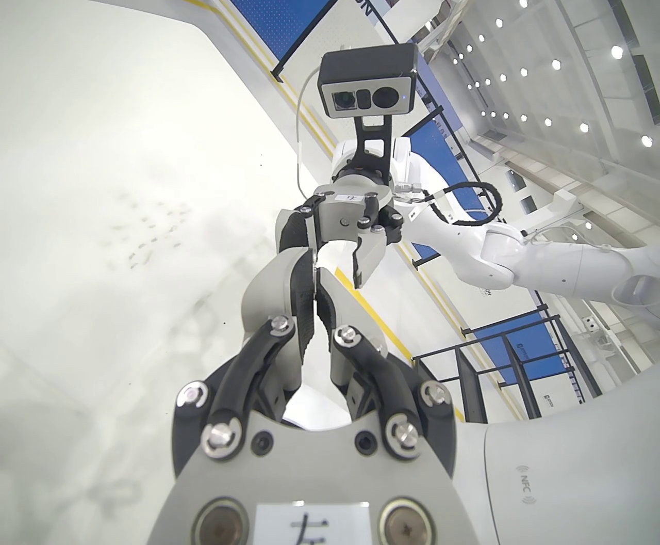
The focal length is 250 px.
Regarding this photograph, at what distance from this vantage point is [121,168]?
0.851 ft

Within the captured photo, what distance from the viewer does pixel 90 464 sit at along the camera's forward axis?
0.16 m

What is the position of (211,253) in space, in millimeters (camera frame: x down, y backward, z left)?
(-25, -308, 138)

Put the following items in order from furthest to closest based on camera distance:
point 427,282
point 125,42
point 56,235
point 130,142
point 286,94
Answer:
point 427,282 → point 286,94 → point 125,42 → point 130,142 → point 56,235

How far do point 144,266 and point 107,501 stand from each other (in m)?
0.19

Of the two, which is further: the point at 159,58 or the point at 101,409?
the point at 159,58

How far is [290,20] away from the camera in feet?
7.91

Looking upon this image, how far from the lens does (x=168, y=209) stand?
0.938 ft

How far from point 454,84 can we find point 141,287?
25.862 feet

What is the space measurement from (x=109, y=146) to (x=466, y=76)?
7884 mm

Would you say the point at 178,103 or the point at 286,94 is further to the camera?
the point at 286,94

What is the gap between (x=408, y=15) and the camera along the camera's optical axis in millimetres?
4252

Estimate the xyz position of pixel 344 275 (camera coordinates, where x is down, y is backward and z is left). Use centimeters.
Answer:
(2.1, -203.6, -19.3)

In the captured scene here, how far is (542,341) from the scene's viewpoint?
384.1cm

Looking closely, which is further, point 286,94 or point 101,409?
point 286,94

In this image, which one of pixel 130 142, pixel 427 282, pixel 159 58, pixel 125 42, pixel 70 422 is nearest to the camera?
pixel 70 422

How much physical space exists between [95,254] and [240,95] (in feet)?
1.64

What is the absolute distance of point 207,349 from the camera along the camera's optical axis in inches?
10.26

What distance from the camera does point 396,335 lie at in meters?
2.38

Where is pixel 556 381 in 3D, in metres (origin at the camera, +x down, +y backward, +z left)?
(2.059, -4.369, -4.481)

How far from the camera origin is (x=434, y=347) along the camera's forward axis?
3098 millimetres

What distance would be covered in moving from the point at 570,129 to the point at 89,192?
678.6 centimetres

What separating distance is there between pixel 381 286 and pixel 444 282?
202.2 centimetres
